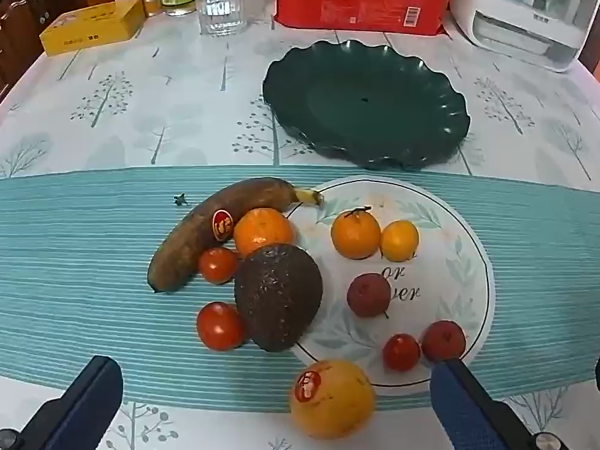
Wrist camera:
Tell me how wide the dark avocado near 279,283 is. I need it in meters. 0.061 meters.
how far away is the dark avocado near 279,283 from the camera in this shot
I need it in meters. 0.242 meters.
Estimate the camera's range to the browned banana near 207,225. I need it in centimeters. 29.3 centimeters.
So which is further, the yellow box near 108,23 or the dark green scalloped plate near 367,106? The yellow box.
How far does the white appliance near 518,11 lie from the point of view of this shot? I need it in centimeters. 42.6 centimeters.
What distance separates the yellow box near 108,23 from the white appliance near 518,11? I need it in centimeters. 68.7 centimeters.
